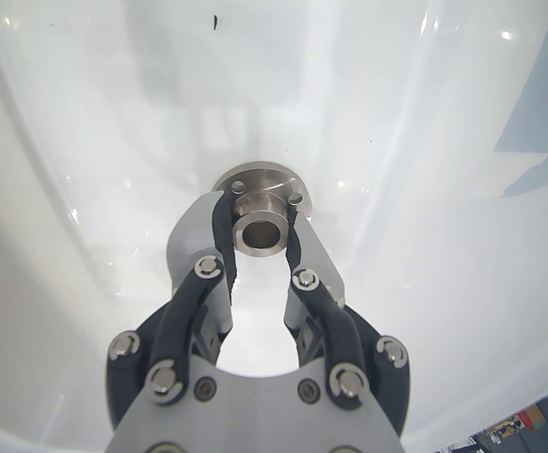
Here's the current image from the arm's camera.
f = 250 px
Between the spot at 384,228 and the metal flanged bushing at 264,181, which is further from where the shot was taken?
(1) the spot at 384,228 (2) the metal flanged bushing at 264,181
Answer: (1)
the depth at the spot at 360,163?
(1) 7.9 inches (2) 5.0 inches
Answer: (2)
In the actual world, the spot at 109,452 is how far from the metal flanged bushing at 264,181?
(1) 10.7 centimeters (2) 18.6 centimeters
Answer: (1)
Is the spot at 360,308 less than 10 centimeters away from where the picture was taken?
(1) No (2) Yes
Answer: (1)
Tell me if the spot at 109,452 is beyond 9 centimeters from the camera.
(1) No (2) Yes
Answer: (1)
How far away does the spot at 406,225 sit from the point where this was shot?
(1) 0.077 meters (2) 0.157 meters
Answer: (2)
